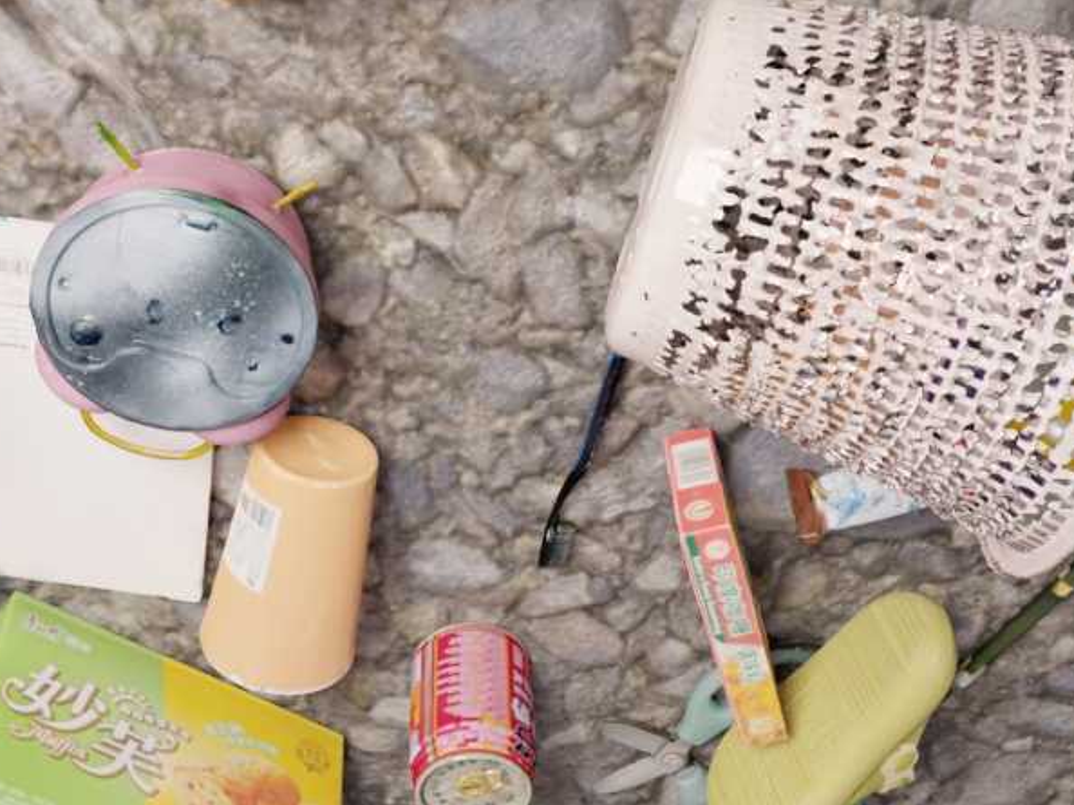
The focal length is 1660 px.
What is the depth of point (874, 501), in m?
0.83
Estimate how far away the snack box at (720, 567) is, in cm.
84.4
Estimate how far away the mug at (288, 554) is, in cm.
81.0
